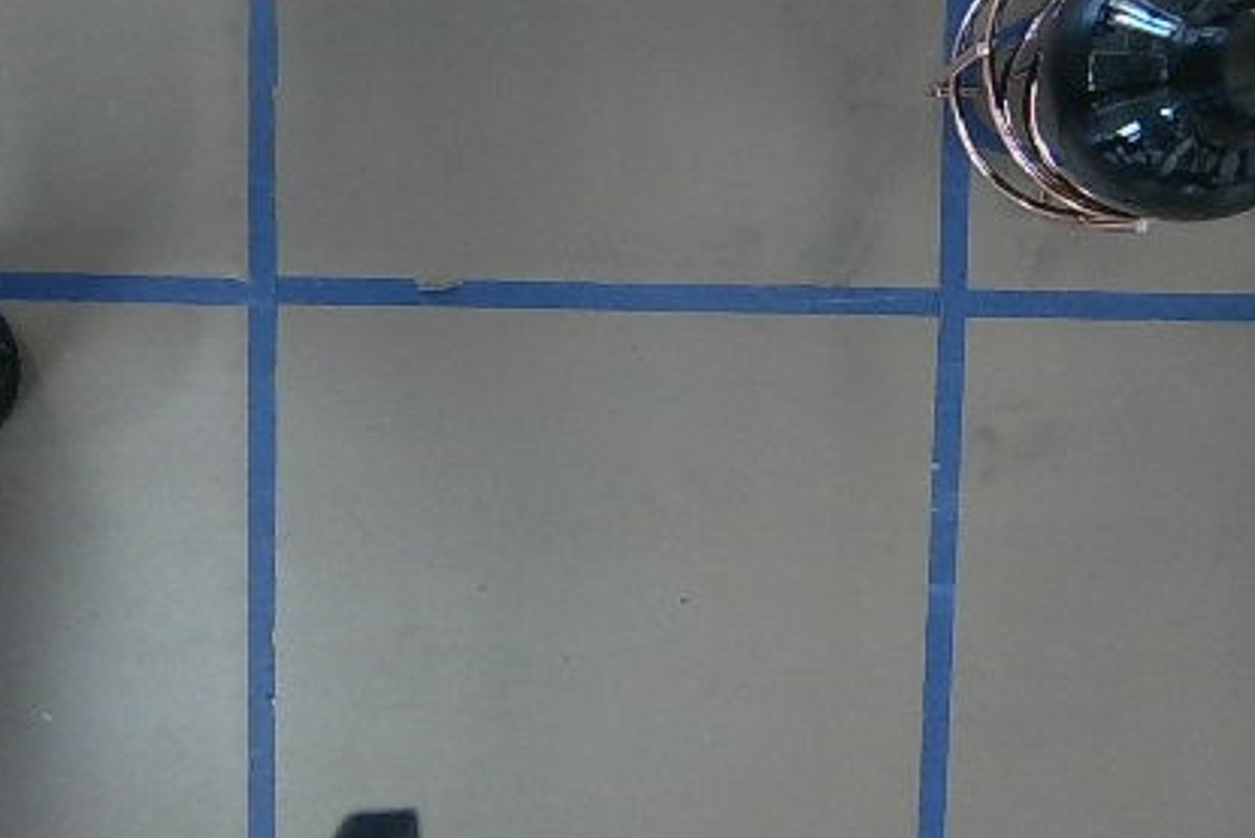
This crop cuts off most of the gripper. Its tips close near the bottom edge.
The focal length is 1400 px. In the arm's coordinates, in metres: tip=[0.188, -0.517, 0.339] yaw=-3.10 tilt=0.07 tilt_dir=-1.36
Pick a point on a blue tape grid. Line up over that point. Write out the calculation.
Blue tape grid: at (261, 288)
Where the gripper would land: (785, 460)
Offset right in the picture ≈ -0.185 m
Offset up in the picture ≈ 0.065 m
Picture right, in the arm's axes = (cos(yaw), sin(yaw)) = (cos(-3.10), sin(-3.10)) = (-0.999, -0.042)
Picture up, in the arm's axes = (-sin(yaw), cos(yaw)) = (0.042, -0.999)
Move = offset right × picture right + offset up × picture up = -0.185 × (-0.999, -0.042) + 0.065 × (0.042, -0.999) = (0.188, -0.057) m
Goal = tip + move = (0.188, -0.517) + (0.188, -0.057) = (0.376, -0.574) m
Distance to move = √(0.188² + (-0.057)²) = 0.196 m
Lined up before the move (within 0.02 m)? 0.196 ≥ 0.02, so no
